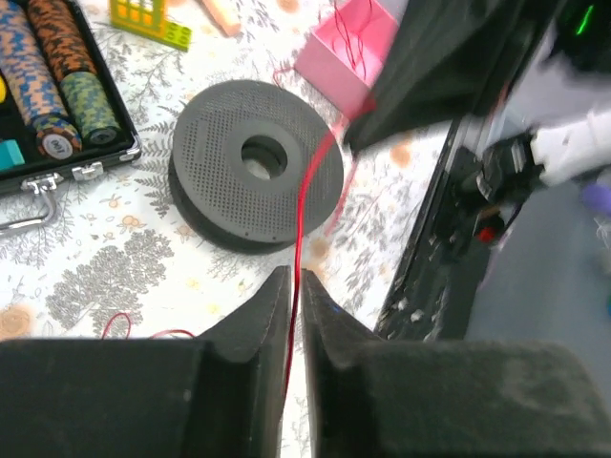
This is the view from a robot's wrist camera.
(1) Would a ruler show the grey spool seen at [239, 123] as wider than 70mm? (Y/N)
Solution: Y
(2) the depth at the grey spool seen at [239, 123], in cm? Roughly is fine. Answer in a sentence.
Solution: In camera coordinates, the grey spool seen at [239, 123] has a depth of 42cm.
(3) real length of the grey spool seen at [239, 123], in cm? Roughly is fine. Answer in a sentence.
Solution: At full length, the grey spool seen at [239, 123] measures close to 20cm.
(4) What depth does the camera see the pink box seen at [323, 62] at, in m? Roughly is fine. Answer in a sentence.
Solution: Seen from the camera, the pink box seen at [323, 62] lies at a depth of 0.52m.
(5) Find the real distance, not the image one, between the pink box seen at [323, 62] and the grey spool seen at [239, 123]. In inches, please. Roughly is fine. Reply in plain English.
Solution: Straight-line distance, the pink box seen at [323, 62] to the grey spool seen at [239, 123]: 7in.
